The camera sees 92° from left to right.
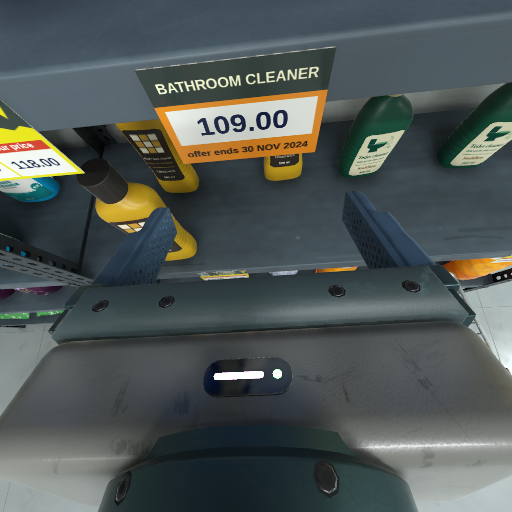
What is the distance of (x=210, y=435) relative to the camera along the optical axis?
0.042 meters

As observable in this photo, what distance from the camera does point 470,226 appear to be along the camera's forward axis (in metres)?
0.472

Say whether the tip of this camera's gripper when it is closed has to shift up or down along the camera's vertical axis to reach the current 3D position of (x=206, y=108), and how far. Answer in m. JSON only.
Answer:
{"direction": "up", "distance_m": 0.059}

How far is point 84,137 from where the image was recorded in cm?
55.3

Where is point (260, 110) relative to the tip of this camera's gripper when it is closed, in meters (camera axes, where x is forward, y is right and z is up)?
(-0.013, 0.002, 0.060)

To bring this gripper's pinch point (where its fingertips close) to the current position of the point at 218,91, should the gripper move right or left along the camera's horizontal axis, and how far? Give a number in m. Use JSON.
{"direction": "left", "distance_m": 0.021}

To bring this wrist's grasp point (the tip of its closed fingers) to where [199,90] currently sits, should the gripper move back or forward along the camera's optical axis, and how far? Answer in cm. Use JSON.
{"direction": "back", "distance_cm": 2.6}

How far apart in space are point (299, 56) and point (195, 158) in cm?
9.6

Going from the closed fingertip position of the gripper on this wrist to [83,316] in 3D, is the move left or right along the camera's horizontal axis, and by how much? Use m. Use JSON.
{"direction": "left", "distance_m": 0.051}

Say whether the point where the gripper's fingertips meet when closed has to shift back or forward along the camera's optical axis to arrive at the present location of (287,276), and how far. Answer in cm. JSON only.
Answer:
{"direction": "back", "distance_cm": 8.3}

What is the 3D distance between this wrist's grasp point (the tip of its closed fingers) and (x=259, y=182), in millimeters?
402

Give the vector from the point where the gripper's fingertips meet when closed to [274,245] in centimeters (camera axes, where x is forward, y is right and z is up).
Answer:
(32.9, 3.6, -0.7)

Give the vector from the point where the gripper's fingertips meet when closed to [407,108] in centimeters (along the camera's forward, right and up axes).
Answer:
(22.0, 23.4, 20.0)

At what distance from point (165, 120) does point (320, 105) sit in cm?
9.5

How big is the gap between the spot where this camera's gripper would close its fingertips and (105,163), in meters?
0.213

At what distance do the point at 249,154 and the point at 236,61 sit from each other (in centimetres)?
6.5

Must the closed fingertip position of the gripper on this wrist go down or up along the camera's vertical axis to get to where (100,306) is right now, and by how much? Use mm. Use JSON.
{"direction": "down", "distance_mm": 43}

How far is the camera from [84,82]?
129mm

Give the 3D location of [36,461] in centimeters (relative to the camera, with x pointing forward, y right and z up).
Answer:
(4.7, -4.2, -3.9)

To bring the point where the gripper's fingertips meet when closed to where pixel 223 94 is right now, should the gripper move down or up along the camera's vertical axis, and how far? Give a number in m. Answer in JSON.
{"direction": "up", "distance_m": 0.062}
